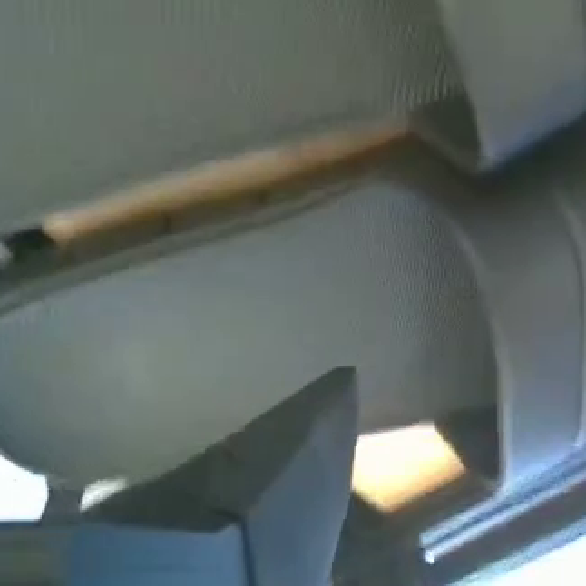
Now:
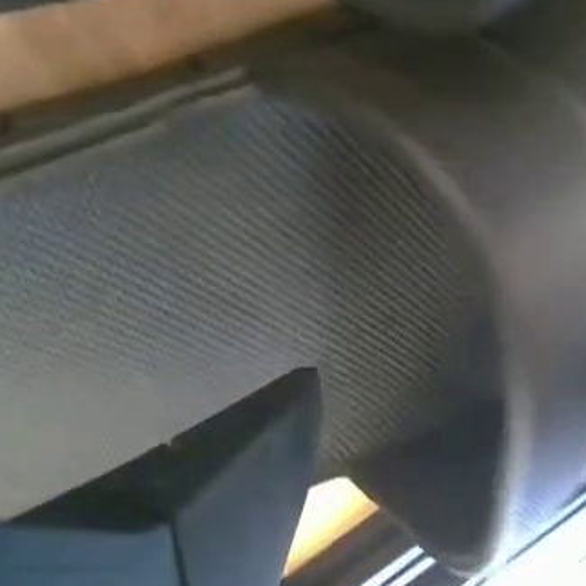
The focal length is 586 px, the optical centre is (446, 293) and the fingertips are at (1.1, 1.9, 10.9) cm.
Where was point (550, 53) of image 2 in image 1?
[554, 166]
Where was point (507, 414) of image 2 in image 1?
[499, 390]
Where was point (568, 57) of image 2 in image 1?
[565, 169]
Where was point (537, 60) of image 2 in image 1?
[542, 172]
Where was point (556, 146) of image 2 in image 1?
[540, 225]
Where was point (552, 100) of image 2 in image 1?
[542, 199]
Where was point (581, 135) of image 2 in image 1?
[558, 218]
